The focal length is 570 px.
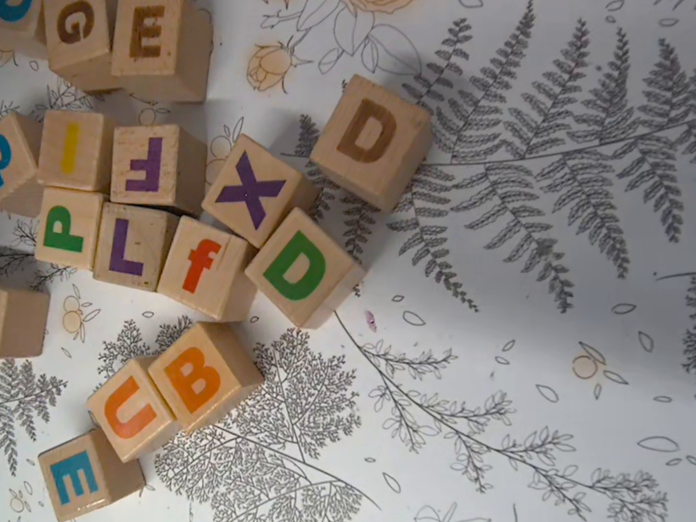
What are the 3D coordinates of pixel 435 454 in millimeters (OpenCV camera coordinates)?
(31, 69, 220)

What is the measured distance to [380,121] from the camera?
20.5cm

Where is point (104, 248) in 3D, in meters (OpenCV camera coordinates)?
(-0.098, -0.005, 0.217)

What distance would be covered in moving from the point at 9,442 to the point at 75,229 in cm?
11.4

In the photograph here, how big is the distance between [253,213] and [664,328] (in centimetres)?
14.2

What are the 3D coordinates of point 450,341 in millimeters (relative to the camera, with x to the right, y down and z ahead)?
(36, 29, 224)

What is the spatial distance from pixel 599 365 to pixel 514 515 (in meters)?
0.057

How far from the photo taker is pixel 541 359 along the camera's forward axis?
21.9 centimetres

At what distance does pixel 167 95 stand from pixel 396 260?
0.377ft

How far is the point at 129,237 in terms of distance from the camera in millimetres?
215

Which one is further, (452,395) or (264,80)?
(264,80)

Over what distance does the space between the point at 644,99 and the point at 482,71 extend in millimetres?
52

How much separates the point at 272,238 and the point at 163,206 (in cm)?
4.8

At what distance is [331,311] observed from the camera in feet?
0.743

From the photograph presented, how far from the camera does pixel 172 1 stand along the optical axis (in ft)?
0.730

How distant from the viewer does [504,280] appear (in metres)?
0.224

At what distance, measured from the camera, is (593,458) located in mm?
213

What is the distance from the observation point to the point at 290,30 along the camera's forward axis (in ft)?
0.806

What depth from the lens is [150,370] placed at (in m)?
0.210

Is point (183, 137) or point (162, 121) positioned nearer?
point (183, 137)

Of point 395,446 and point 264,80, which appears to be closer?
point 395,446
